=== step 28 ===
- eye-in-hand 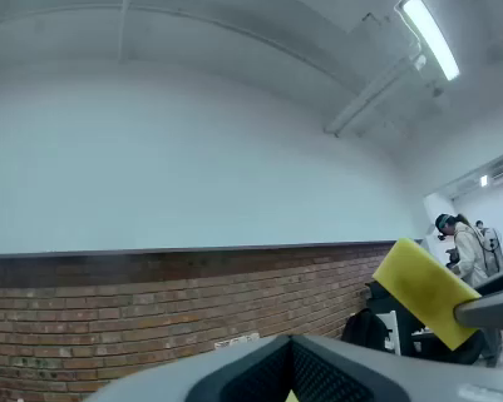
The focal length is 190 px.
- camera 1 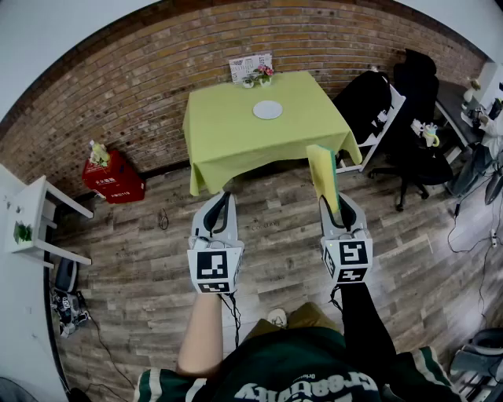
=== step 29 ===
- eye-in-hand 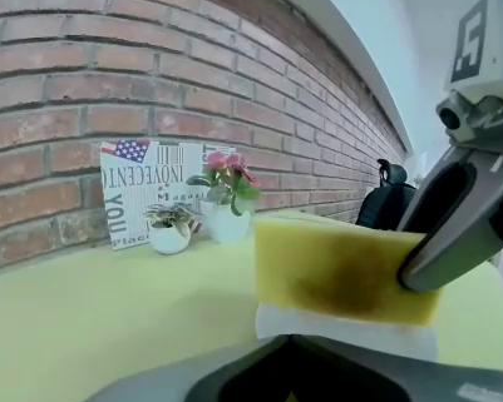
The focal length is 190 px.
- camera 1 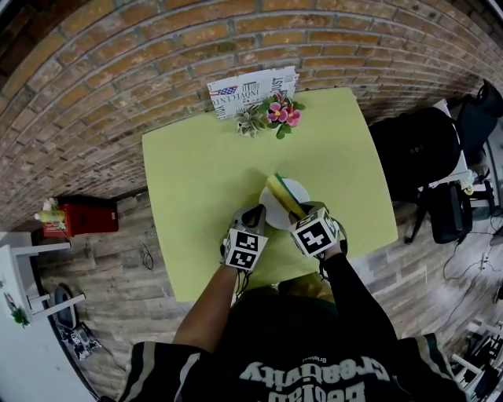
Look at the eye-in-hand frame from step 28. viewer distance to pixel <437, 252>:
202 cm.
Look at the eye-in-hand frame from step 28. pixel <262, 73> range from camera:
181 cm.
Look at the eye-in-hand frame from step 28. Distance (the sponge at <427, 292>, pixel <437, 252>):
330 cm.
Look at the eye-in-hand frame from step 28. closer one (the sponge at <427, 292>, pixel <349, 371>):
Pixel <349, 371>.
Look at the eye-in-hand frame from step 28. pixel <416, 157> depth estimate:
246 cm.
